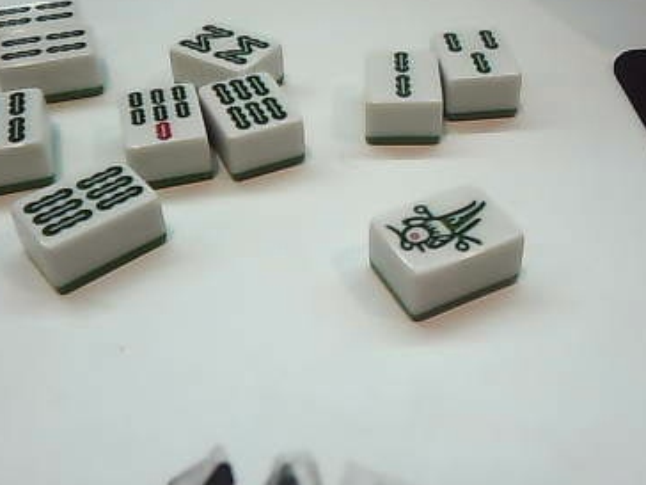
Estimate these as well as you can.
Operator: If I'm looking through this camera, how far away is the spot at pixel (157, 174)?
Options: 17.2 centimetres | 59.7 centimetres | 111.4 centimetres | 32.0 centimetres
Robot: 32.0 centimetres
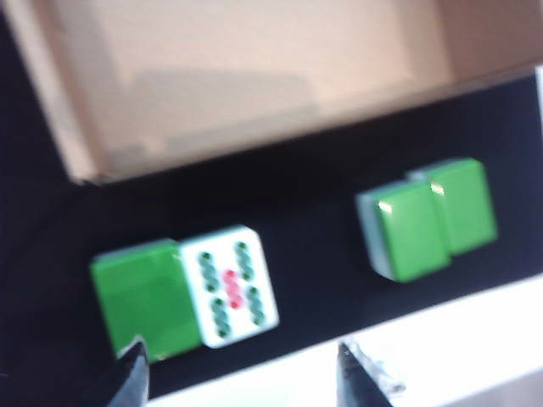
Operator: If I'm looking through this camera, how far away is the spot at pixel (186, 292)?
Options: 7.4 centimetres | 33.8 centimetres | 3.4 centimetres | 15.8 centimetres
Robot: 15.8 centimetres
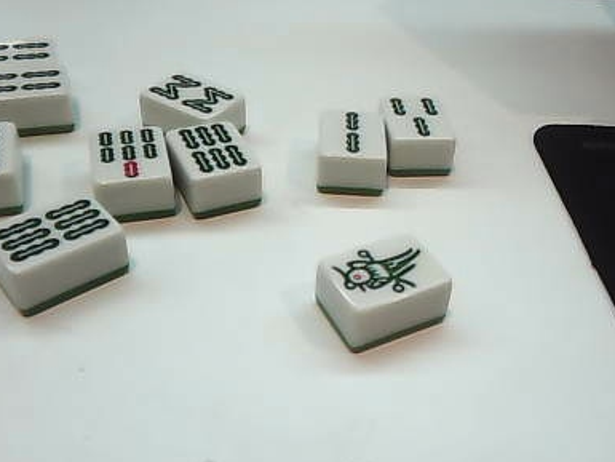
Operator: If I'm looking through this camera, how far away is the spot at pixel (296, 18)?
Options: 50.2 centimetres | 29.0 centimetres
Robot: 50.2 centimetres
